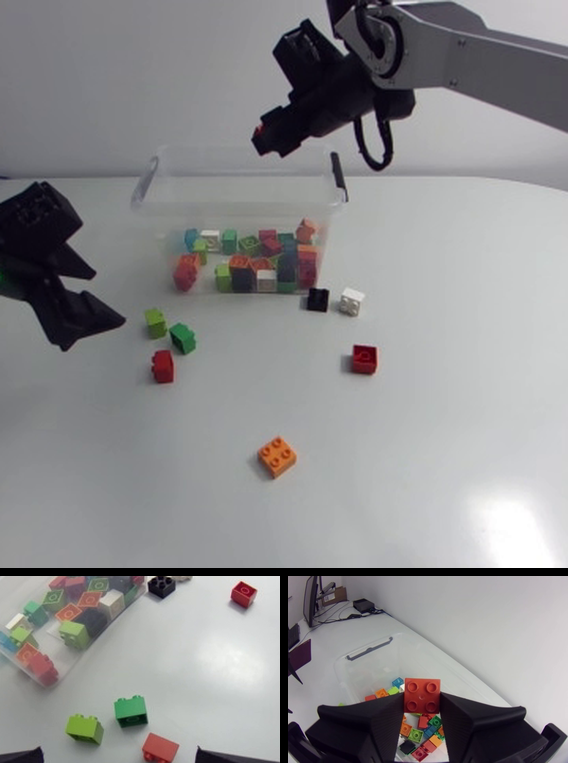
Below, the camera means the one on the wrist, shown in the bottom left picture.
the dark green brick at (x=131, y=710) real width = 0.032 m
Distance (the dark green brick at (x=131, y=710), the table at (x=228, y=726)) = 0.113 m
